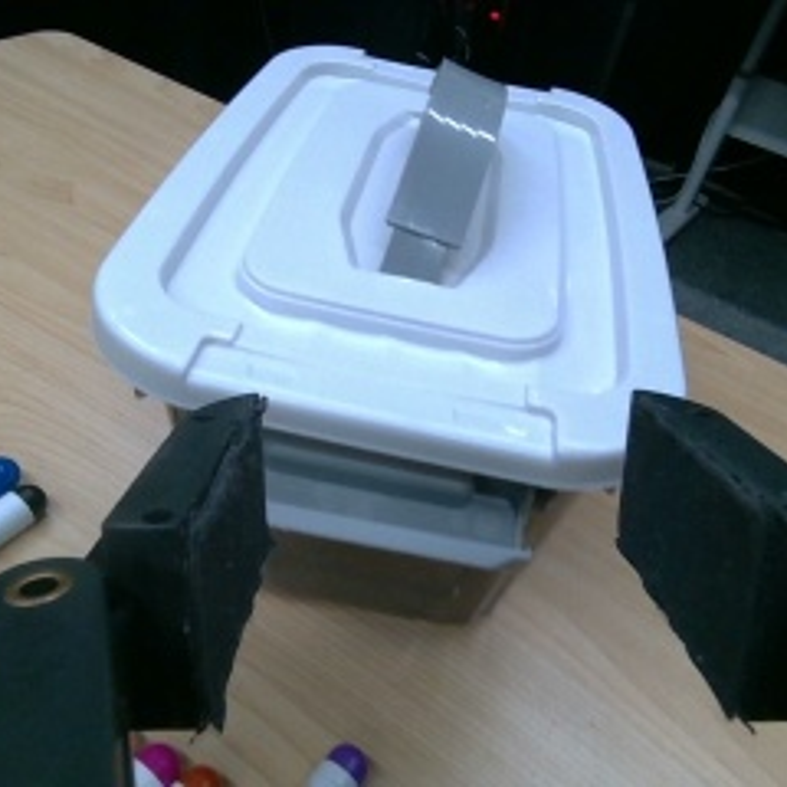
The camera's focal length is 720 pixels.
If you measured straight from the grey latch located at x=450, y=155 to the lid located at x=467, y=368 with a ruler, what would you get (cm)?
7 cm.
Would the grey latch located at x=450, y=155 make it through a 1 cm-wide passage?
No.
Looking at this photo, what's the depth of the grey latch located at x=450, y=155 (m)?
0.23 m.
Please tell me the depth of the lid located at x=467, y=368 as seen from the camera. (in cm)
21 cm.
